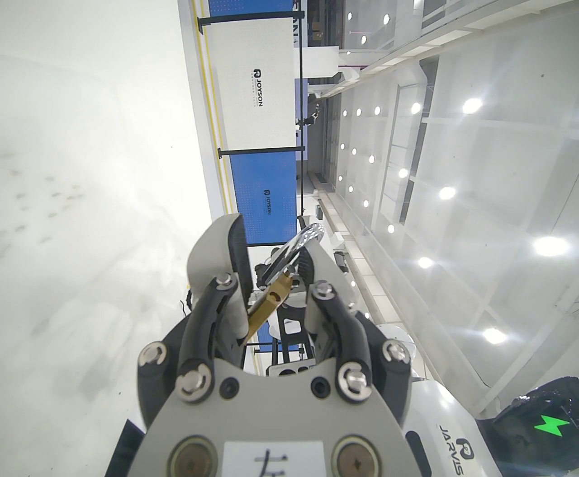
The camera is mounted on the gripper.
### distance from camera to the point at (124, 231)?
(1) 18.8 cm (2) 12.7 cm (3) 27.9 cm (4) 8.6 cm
3

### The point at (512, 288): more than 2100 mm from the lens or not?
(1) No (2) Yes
2

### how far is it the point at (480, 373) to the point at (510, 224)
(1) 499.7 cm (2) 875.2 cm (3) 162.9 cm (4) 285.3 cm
4

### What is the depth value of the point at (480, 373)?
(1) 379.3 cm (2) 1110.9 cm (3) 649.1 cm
1

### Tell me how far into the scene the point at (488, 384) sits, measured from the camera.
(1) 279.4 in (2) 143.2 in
2

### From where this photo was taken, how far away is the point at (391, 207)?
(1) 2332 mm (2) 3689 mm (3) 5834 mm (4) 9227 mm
3

